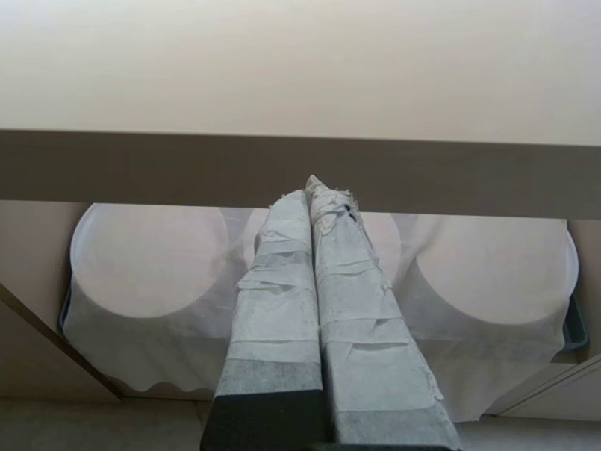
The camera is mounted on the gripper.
Who's closer to the camera, point 504,1 or point 32,324? Tell me briefly. Point 504,1 is closer.
Point 299,91 is how far from the camera? Tell me briefly. Maybe 32.8 centimeters.
Along the viewing direction, how far away is point 188,381? Tell me briefly. Roughly 82.5 centimeters.
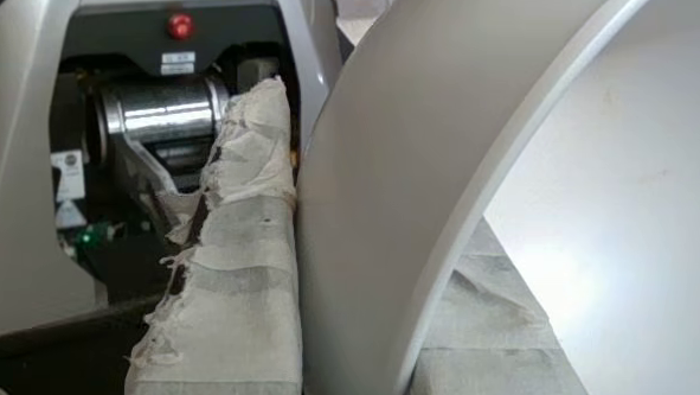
Who's closer to the camera, point 45,76 or point 169,85? Tell me briefly. Point 45,76 is closer.
Point 20,221 is how far from the camera? Tell me briefly. Maybe 82.9 centimeters.
Along the viewing direction, how far away is point 84,215? Tell me briefly. Roughly 92.2 centimeters.
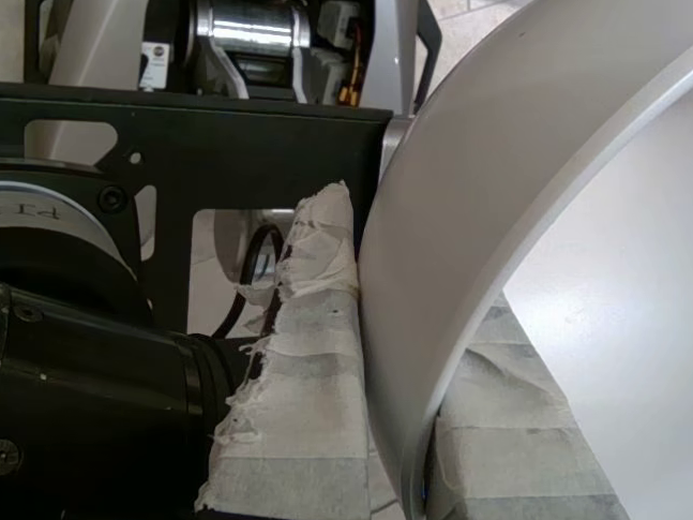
Who's closer to the camera, point 30,265 or point 234,42? Tell me briefly. Point 30,265 is closer.
Point 404,48 is how far from the camera? Tell me briefly. Maybe 100.9 centimeters.
Along the viewing direction, how far away is point 104,14? Tell me briefly. Roughly 81.0 centimeters.
